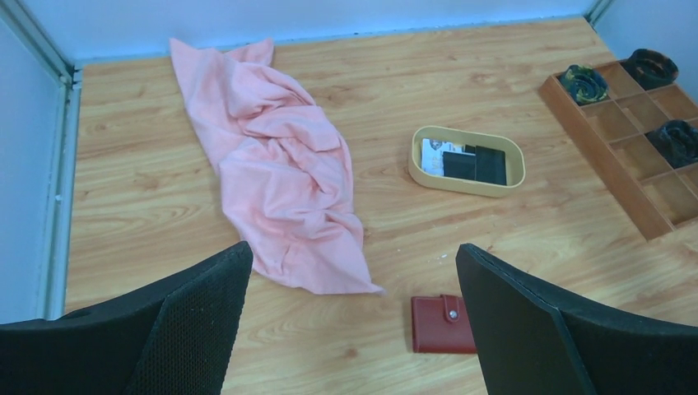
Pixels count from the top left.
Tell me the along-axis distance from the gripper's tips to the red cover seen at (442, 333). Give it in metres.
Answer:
0.086
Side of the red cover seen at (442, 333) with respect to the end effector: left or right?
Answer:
right
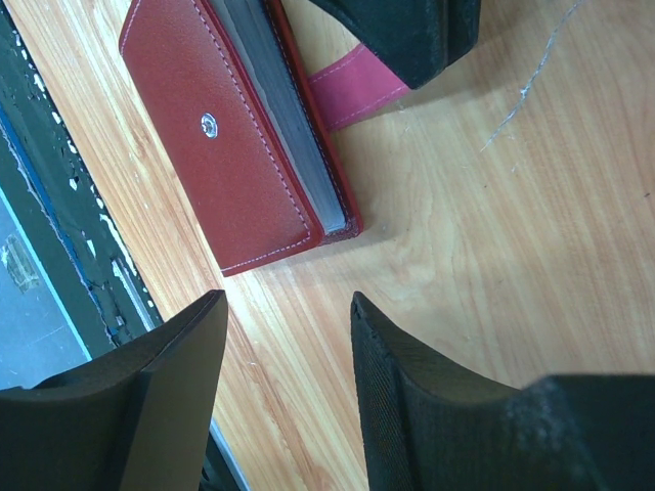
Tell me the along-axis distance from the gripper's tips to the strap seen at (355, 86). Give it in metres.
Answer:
0.057
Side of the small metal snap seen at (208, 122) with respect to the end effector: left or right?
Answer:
left
